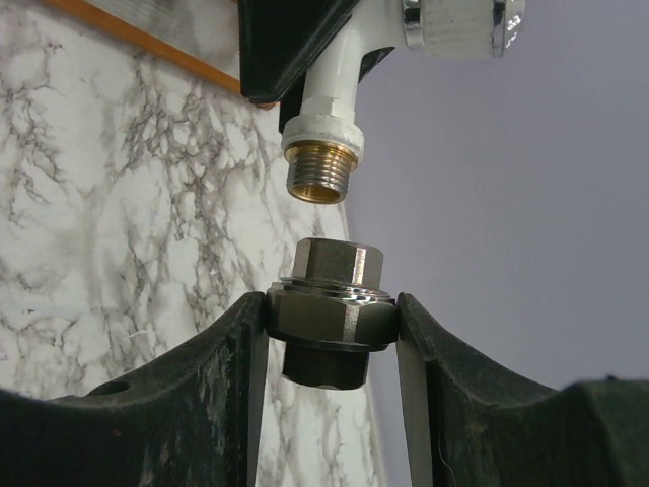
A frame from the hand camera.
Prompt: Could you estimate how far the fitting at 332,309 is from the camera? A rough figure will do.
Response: Maybe 5 in.

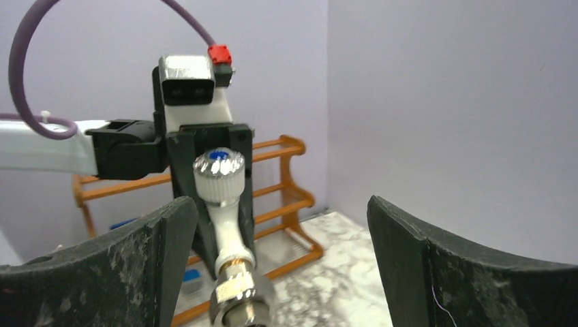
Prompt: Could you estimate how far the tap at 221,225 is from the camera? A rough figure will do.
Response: Maybe 9 in.

